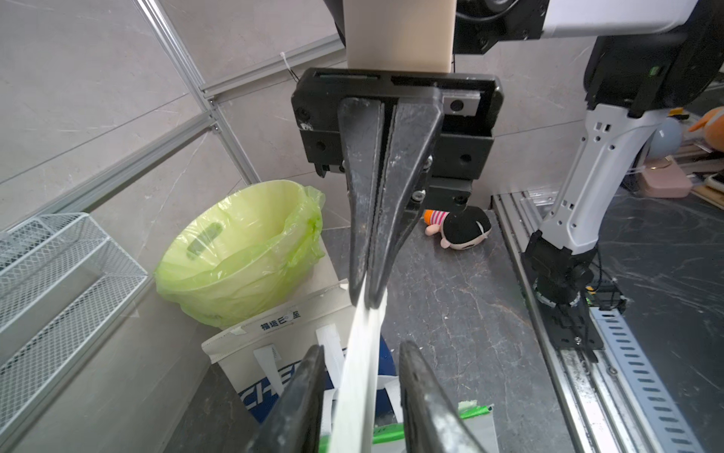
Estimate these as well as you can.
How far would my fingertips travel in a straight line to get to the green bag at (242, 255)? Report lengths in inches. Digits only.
12.0
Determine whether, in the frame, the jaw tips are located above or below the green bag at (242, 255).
below
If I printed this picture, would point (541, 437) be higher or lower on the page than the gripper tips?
lower
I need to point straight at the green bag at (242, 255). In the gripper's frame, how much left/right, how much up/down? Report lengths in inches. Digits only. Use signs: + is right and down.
(-6.5, 4.6)
